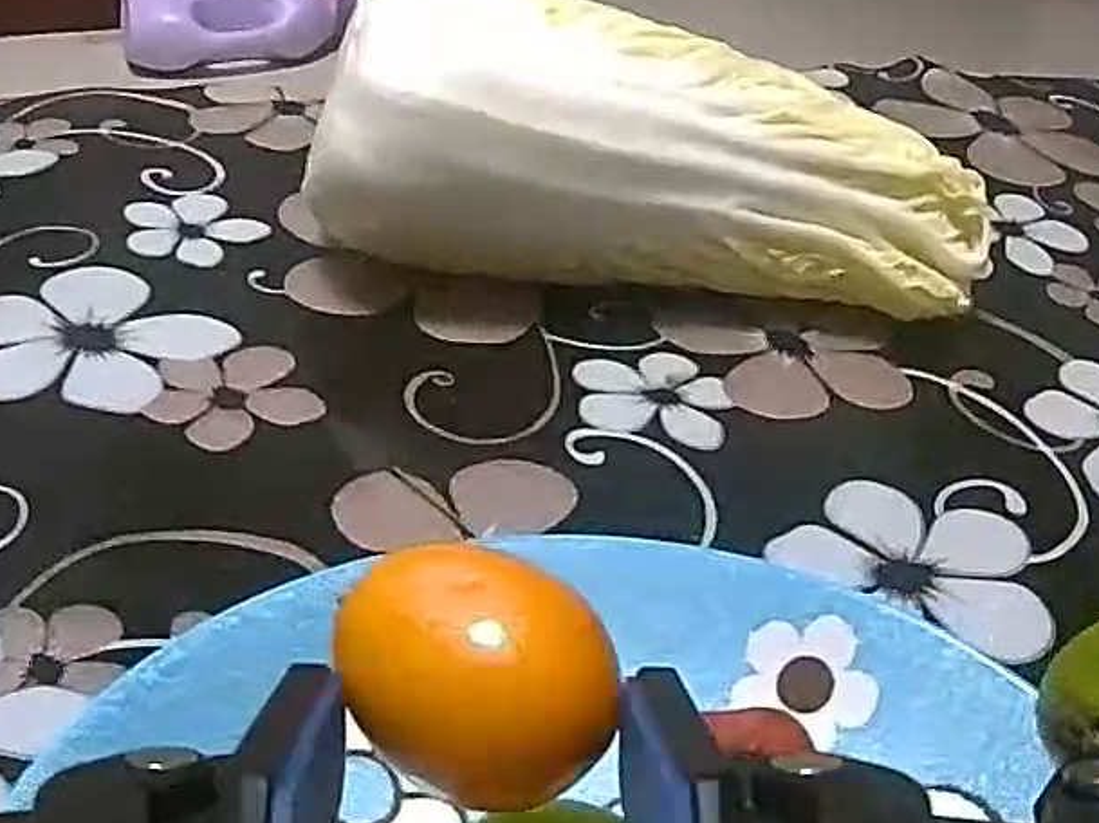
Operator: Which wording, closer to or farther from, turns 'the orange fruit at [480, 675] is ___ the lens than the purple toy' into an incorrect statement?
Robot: farther from
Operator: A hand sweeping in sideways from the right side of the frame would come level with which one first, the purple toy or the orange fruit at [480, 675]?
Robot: the orange fruit
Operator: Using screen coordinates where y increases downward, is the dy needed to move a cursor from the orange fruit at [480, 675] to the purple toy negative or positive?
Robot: negative
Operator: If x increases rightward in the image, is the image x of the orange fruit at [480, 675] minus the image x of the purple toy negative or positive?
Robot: positive
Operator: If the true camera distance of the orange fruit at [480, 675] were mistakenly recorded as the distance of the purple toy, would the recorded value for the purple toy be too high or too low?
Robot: too low
